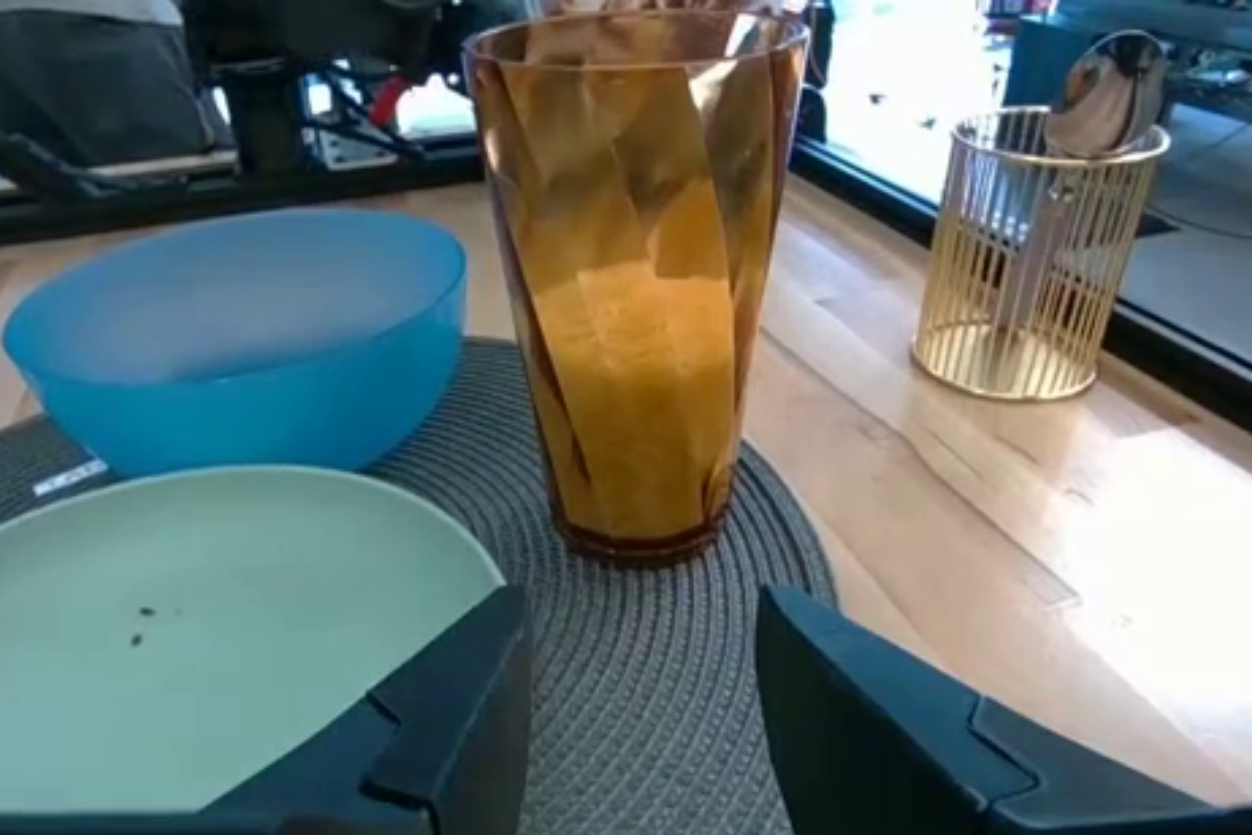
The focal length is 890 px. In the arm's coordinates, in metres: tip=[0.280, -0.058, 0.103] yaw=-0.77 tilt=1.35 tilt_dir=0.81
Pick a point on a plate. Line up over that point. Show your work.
Plate: at (126, 638)
Where the gripper would land: below the picture
Offset right in the picture ≈ -0.161 m
Offset up in the picture ≈ 0.123 m
Picture right, in the arm's axes = (cos(yaw), sin(yaw)) = (cos(-0.77), sin(-0.77)) = (0.718, -0.696)
Picture up, in the arm's axes = (-sin(yaw), cos(yaw)) = (0.696, 0.718)
Move = offset right × picture right + offset up × picture up = -0.161 × (0.718, -0.696) + 0.123 × (0.696, 0.718) = (-0.030, 0.200) m
New position = tip + move = (0.280, -0.058) + (-0.030, 0.200) = (0.250, 0.142) m
Length of the move = √((-0.030)² + 0.200²) = 0.202 m
Already lined up (within 0.02 m)? 0.202 ≥ 0.02, so no
